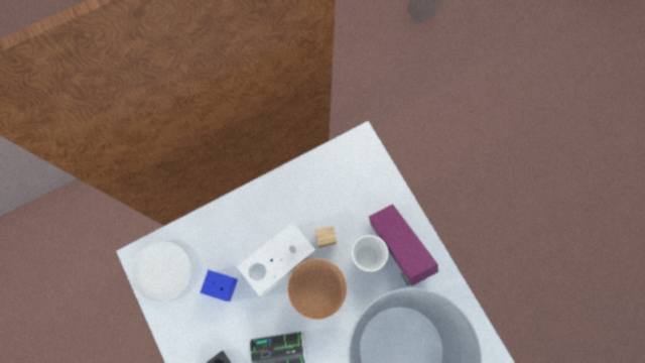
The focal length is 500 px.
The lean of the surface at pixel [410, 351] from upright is 90 deg.
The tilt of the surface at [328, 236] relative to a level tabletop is 1 deg.
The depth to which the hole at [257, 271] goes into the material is 2.7 cm.
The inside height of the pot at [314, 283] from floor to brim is 9.0 cm.
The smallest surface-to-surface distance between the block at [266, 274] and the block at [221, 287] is 2.0 cm.
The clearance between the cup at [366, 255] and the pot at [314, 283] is 3.6 cm.
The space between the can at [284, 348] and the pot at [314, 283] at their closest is 3.8 cm.
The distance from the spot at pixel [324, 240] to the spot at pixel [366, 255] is 11.4 cm.
